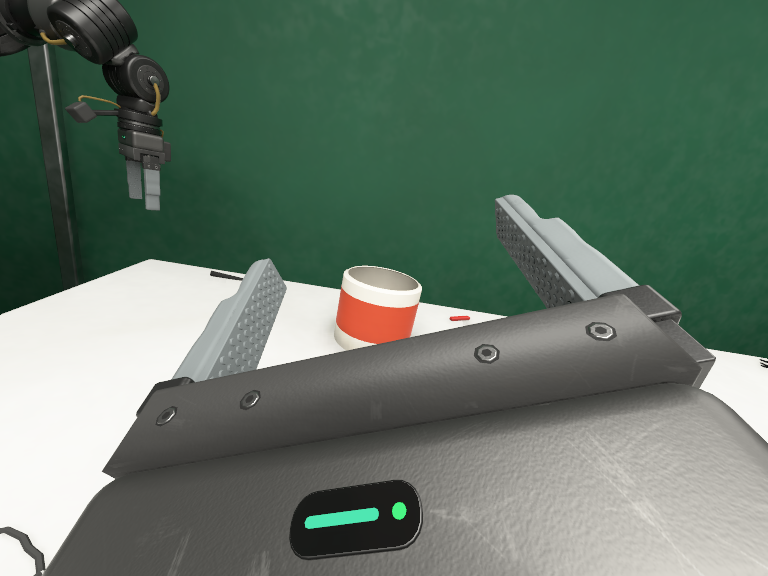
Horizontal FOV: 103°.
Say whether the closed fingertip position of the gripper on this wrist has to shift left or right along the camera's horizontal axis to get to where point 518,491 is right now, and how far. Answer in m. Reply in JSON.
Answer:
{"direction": "right", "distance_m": 0.019}

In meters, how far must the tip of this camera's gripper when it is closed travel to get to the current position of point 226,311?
0.075

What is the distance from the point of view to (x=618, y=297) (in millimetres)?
61

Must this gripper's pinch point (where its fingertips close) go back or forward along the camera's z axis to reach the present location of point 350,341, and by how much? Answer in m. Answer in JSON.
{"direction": "forward", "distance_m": 0.299}

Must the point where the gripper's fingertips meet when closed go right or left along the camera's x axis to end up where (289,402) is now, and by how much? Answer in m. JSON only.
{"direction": "left", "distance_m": 0.018}

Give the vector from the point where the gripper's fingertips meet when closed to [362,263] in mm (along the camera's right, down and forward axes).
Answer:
(-73, -64, 900)

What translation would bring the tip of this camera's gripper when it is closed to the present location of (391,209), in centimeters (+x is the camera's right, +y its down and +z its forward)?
(2.6, -23.7, 84.5)

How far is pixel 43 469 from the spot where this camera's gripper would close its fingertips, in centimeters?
30.2

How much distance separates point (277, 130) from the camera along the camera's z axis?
2.949 ft

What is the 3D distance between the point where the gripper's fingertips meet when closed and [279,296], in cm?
5.7

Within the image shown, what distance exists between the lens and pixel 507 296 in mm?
1130

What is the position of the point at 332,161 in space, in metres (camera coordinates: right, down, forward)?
(-0.159, -0.389, 0.937)

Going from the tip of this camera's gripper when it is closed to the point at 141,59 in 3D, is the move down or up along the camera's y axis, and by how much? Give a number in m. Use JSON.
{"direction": "up", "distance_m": 0.364}

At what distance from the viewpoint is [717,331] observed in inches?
49.05

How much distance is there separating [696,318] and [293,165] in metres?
1.632

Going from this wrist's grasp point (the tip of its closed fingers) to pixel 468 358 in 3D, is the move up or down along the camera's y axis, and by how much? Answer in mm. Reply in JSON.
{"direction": "down", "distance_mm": 34}

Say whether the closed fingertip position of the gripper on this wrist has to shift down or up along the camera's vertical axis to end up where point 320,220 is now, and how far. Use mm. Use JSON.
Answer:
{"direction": "up", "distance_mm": 200}

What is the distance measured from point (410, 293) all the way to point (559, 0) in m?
1.001

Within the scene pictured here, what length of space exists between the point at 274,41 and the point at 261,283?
0.989m

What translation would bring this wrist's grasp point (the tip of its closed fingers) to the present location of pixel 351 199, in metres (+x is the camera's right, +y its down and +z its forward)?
(-0.103, -0.264, 0.827)
